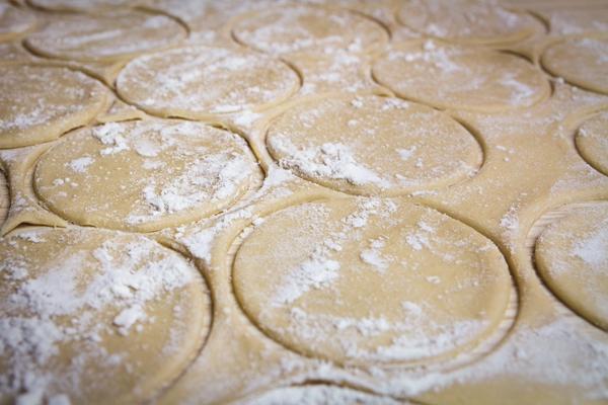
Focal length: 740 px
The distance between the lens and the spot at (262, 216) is 10 inches.
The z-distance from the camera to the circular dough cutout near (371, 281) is 9 inches.
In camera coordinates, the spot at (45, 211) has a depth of 10 inches.
